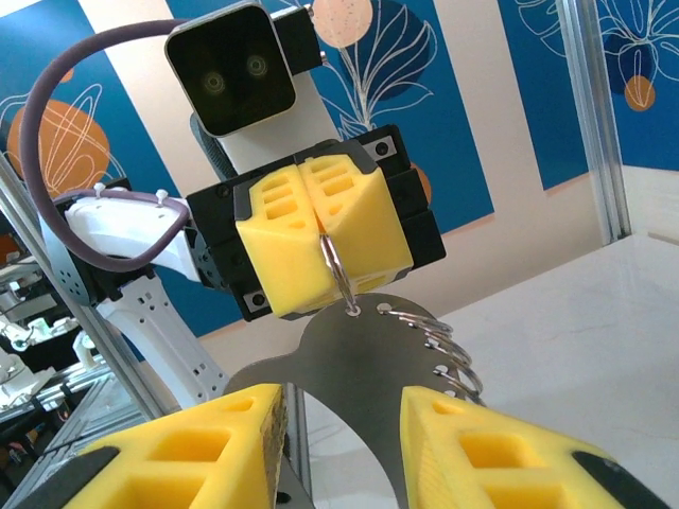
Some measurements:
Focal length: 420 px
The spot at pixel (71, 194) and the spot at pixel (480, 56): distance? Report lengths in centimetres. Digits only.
68.3

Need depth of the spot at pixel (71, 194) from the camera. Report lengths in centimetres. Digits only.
43.1

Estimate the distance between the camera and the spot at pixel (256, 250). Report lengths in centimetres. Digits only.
12.5

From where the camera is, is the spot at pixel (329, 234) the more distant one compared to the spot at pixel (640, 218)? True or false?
False

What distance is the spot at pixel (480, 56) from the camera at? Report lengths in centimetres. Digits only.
74.2

